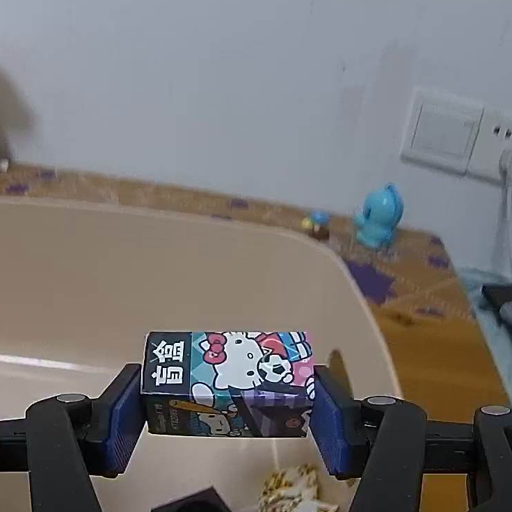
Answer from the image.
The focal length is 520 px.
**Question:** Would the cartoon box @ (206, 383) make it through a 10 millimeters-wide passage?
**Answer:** No

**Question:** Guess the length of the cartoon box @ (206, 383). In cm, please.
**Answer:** 4.4

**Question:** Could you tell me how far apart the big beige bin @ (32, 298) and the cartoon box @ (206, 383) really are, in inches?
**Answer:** 8.7

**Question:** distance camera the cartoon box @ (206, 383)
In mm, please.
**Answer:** 130

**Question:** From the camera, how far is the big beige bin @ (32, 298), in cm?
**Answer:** 31.6

